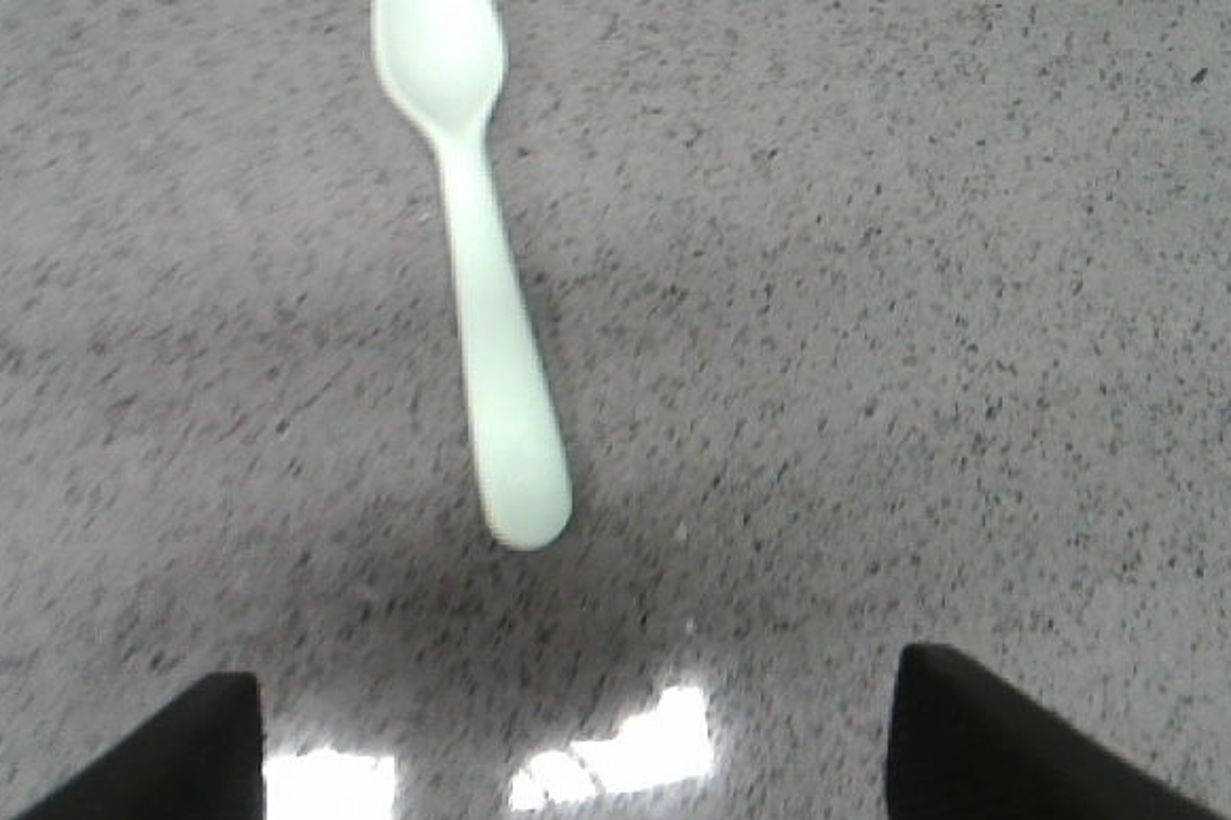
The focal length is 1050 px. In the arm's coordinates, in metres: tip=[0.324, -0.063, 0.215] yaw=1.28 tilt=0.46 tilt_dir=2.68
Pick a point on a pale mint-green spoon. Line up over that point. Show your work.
Pale mint-green spoon: at (437, 47)
Where the gripper would land: (510, 623)
Offset right in the image ≈ -0.021 m
Offset up in the image ≈ 0.145 m
Image right, in the arm's axes = (cos(yaw), sin(yaw)) = (cos(1.28), sin(1.28)) = (0.287, 0.958)
Image up, in the arm's axes = (-sin(yaw), cos(yaw)) = (-0.958, 0.287)
Move = offset right × image right + offset up × image up = -0.021 × (0.287, 0.958) + 0.145 × (-0.958, 0.287) = (-0.145, 0.021) m
New position = tip + move = (0.324, -0.063) + (-0.145, 0.021) = (0.179, -0.042) m
Length of the move = √((-0.145)² + 0.021²) = 0.147 m
Lined up already (within 0.02 m)? 0.147 ≥ 0.02, so no
